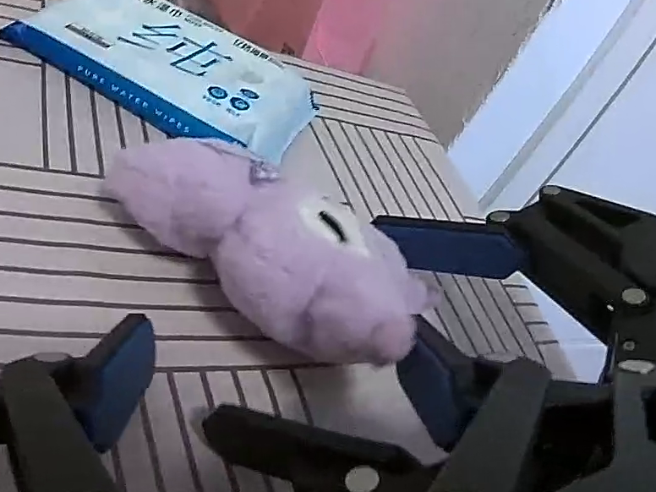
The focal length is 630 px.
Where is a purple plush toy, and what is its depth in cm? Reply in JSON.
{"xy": [310, 273], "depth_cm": 16.3}
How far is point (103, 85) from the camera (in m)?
0.240
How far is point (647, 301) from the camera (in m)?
0.145
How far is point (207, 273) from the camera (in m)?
0.205
